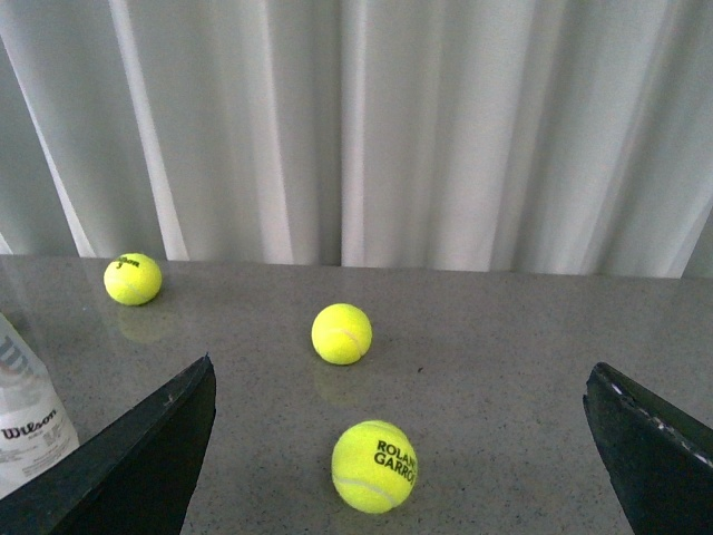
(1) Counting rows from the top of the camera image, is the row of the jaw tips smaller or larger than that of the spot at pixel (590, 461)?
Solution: smaller
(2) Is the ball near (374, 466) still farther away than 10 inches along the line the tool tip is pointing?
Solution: nope
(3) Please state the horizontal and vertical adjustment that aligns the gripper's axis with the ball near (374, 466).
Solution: 0.2 inches right, then 8.6 inches down
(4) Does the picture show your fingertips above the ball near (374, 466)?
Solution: yep
